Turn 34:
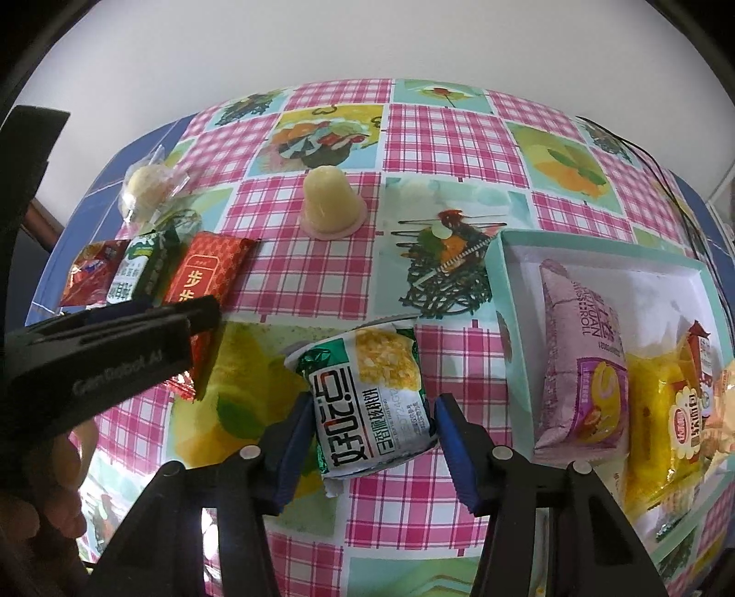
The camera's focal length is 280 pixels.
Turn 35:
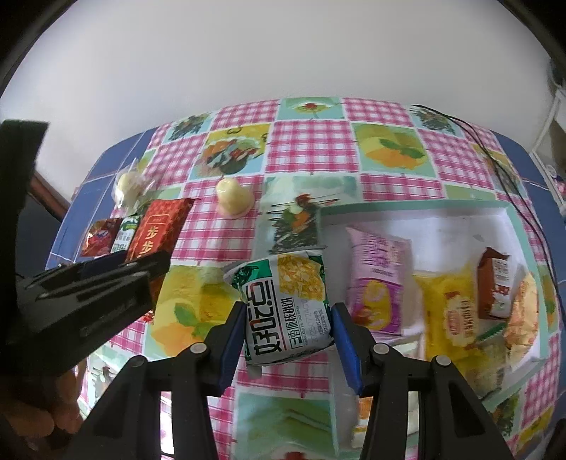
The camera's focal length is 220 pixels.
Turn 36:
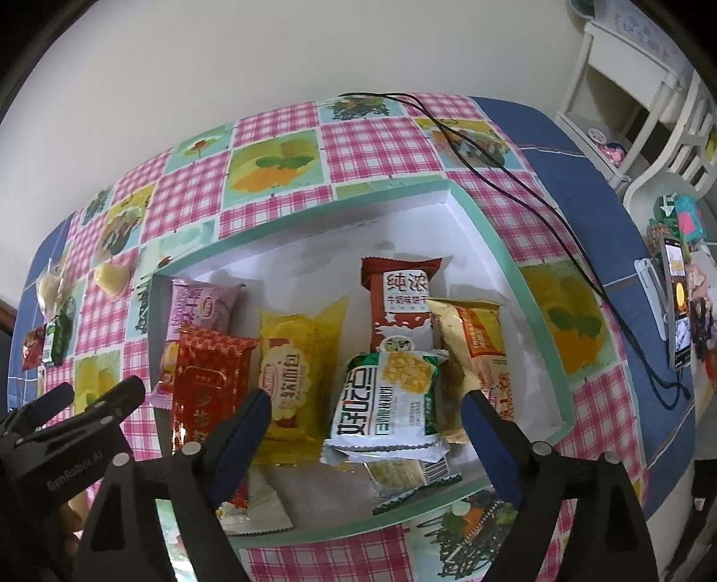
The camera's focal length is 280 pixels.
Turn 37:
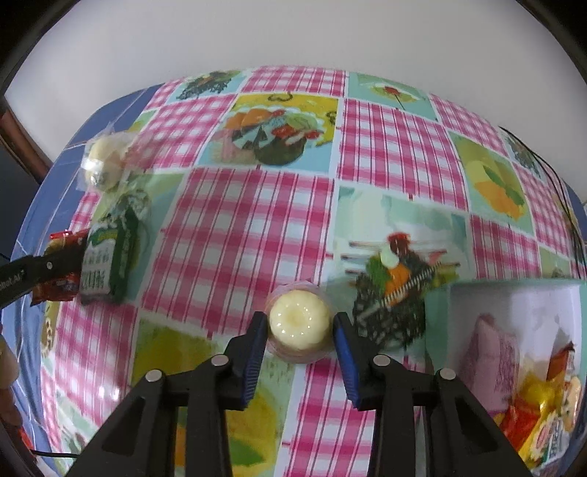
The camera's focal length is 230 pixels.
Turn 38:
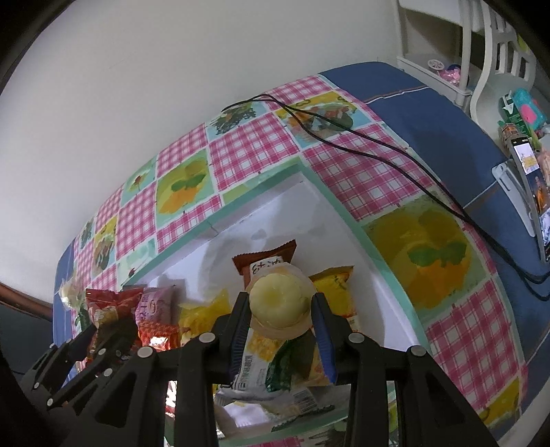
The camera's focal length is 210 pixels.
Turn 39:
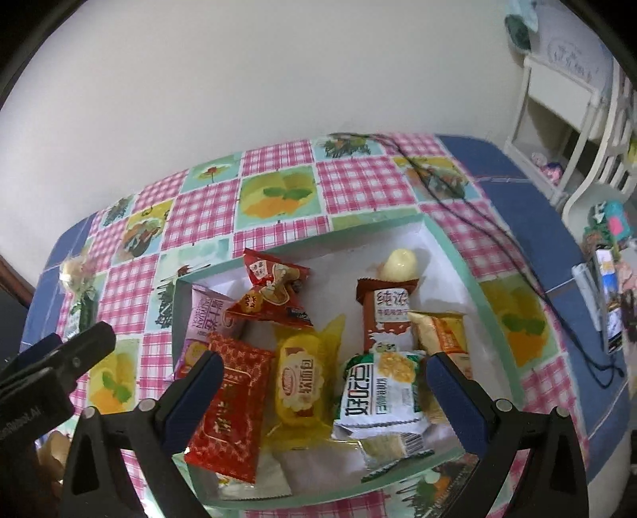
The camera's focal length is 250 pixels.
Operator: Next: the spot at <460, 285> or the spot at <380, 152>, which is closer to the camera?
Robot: Closer: the spot at <460, 285>
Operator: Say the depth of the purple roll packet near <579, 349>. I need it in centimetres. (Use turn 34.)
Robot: Approximately 10.3 cm.
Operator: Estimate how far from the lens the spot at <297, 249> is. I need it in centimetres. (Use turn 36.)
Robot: About 22.9 cm from the camera.
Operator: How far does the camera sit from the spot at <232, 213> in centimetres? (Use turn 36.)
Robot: 25.2 cm from the camera.
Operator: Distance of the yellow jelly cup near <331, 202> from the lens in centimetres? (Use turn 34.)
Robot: About 16.0 cm from the camera.
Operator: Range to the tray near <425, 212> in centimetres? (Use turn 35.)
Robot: I'd say 20.9 cm.
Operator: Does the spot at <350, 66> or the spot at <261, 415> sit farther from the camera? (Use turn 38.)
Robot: It's the spot at <350, 66>.
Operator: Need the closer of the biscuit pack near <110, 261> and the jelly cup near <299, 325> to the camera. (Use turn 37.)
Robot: the jelly cup
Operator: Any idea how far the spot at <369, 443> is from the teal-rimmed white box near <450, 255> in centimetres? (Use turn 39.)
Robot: Roughly 19.7 cm.
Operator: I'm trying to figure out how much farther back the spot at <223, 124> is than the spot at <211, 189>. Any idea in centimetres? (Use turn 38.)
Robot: 5.6 cm, approximately.
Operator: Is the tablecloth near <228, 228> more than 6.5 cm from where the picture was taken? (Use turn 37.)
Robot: yep
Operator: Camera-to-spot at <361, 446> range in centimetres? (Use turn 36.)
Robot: The spot at <361, 446> sits about 12.3 cm away.
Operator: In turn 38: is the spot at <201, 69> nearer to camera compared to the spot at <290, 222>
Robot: nope
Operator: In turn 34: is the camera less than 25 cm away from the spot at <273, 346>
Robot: yep
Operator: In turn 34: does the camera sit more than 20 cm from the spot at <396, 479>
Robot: nope
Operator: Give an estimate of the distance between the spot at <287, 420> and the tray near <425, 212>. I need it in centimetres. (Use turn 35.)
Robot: They're about 25.6 cm apart.
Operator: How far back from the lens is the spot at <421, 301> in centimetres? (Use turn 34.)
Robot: About 16.0 cm.
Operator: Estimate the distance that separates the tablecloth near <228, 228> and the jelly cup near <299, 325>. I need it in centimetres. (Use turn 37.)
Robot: ~9.2 cm
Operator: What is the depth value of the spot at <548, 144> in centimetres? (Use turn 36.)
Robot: 30.0 cm.
